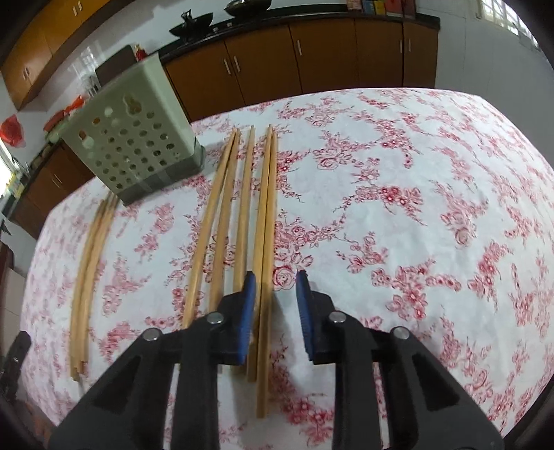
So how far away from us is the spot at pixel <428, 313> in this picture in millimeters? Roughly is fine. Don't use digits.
one hundred three millimetres
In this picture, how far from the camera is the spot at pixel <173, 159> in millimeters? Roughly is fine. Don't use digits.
two hundred nine millimetres
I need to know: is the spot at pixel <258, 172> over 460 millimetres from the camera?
no
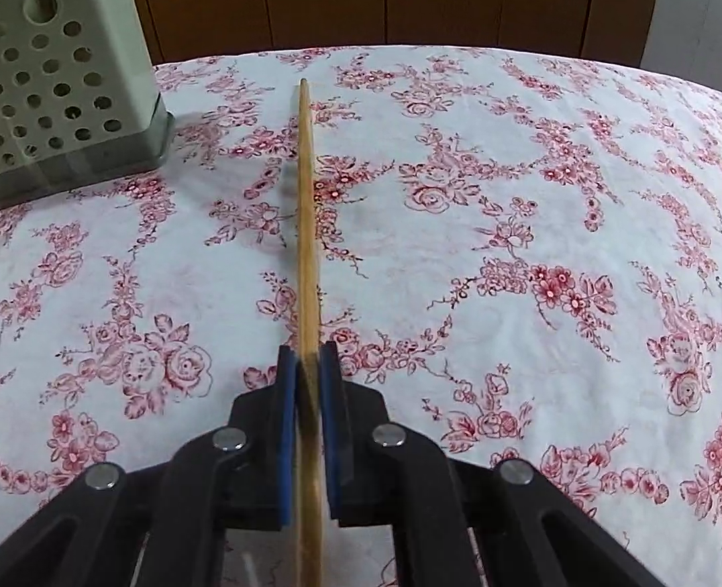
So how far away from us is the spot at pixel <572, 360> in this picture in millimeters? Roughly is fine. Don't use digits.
one hundred thirty-four millimetres
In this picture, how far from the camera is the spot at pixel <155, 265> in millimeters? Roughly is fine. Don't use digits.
one hundred fifty-five millimetres
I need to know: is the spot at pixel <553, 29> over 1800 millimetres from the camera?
no
